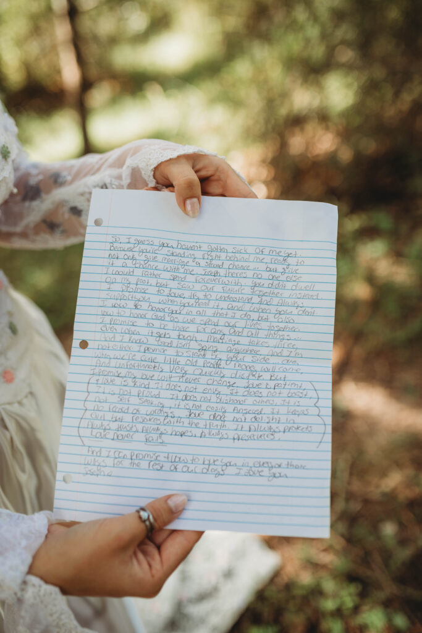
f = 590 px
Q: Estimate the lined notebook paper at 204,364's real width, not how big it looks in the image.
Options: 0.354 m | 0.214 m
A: 0.214 m
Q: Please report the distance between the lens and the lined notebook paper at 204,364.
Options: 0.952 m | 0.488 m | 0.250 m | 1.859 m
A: 0.488 m
